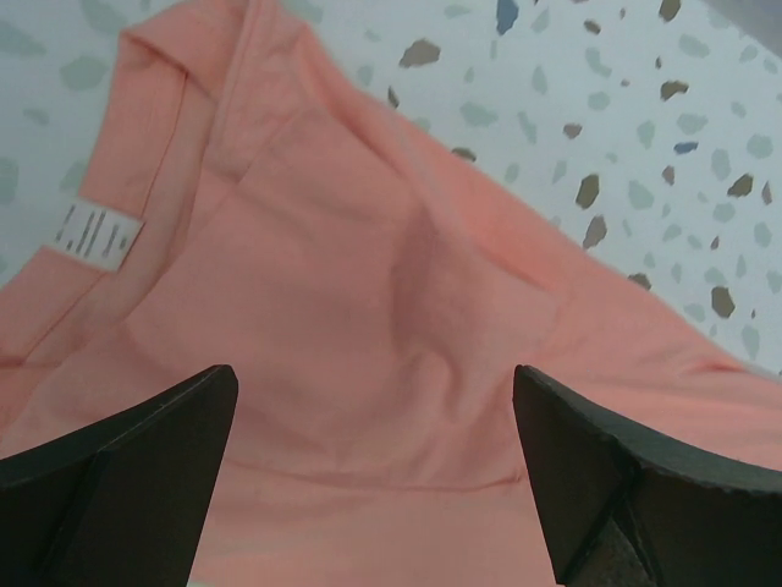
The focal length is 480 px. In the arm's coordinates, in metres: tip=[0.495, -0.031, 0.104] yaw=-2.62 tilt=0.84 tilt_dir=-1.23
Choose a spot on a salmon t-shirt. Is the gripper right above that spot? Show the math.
Salmon t-shirt: at (319, 251)
Going straight down, the gripper lands at: (344, 344)
Error right in the picture ≈ -0.012 m
Error up in the picture ≈ 0.045 m
Picture right, in the arm's axes = (cos(yaw), sin(yaw)) = (cos(-2.62), sin(-2.62)) = (-0.867, -0.498)
Picture up, in the arm's axes = (-sin(yaw), cos(yaw)) = (0.498, -0.867)
Move = error right × picture right + error up × picture up = -0.012 × (-0.867, -0.498) + 0.045 × (0.498, -0.867) = (0.033, -0.033) m
Goal = tip + move = (0.495, -0.031) + (0.033, -0.033) = (0.528, -0.064) m
Distance to move = √(0.033² + (-0.033)²) = 0.047 m
Lined up (within 0.02 m)? 0.047 ≥ 0.02, so no
